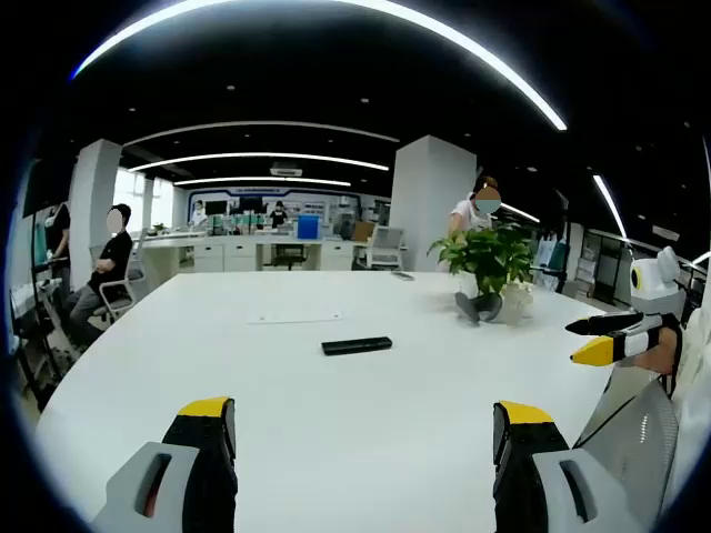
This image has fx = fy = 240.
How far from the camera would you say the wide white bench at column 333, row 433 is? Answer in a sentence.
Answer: The camera is 0.259 metres from the wide white bench at column 333, row 433.
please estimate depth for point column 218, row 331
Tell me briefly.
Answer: Roughly 0.468 metres from the viewpoint.
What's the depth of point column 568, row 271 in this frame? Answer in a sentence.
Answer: Point column 568, row 271 sits about 1.378 metres away.
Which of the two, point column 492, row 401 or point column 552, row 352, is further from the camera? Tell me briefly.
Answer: point column 552, row 352
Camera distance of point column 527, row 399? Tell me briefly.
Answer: Maybe 0.314 metres.
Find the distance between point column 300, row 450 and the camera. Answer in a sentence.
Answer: I'd say 0.223 metres.
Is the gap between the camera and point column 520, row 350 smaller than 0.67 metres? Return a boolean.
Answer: true
